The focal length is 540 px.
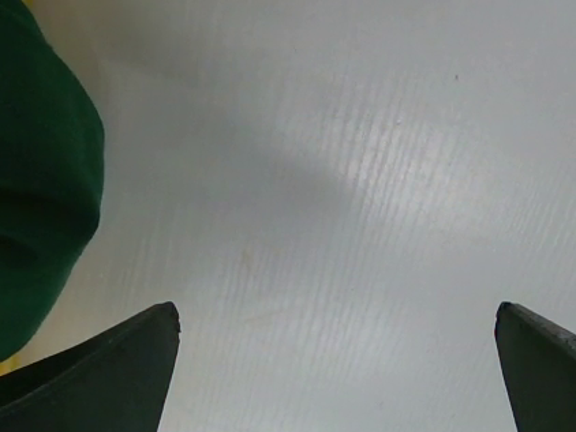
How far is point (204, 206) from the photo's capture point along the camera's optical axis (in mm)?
221

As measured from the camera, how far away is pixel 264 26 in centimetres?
20.8

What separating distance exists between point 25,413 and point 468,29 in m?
0.205

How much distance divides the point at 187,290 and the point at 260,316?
33mm

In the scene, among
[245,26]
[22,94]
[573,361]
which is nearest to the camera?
[573,361]

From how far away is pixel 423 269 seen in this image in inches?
9.39

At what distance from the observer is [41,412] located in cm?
8.4

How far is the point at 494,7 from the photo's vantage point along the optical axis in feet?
0.707

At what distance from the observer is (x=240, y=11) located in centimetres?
20.6

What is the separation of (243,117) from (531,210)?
0.135 meters

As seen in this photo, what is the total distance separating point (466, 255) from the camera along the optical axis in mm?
239

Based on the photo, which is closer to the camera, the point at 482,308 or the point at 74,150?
the point at 74,150

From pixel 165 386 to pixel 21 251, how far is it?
0.168ft

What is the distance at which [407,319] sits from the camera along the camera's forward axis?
0.243 metres

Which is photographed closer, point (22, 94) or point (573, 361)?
point (573, 361)

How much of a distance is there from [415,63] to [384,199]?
5.7 cm

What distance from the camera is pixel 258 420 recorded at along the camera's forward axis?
24.7 centimetres

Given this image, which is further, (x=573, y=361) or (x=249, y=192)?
(x=249, y=192)

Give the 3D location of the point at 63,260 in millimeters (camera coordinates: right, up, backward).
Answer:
(-61, -13, -153)

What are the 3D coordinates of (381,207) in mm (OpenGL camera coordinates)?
(40, 3, -230)

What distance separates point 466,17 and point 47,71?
0.511 ft

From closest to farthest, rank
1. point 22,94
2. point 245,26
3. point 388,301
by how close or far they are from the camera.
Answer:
1. point 22,94
2. point 245,26
3. point 388,301

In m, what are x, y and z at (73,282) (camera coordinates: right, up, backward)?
(-0.086, -0.027, -0.222)
